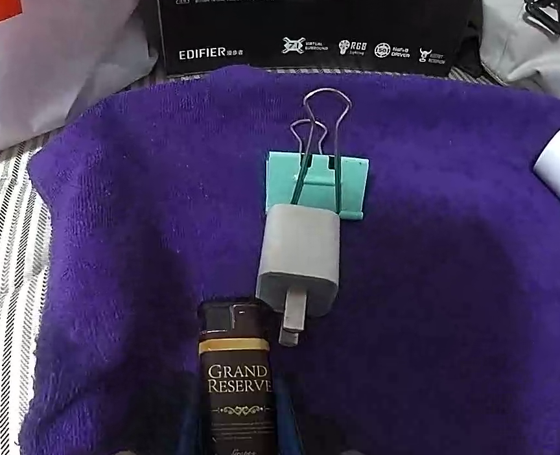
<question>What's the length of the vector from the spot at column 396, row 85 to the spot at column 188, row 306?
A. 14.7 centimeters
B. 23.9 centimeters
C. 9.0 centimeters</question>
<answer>A</answer>
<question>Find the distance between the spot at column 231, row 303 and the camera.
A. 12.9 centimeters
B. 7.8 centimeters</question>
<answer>A</answer>
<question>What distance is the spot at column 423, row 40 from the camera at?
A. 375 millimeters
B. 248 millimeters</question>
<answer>B</answer>
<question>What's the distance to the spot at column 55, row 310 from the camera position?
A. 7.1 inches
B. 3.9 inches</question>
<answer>B</answer>
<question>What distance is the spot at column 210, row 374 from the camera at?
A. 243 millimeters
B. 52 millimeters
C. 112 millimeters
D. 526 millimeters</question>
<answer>C</answer>
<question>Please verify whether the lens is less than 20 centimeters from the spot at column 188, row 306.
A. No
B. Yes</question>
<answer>B</answer>
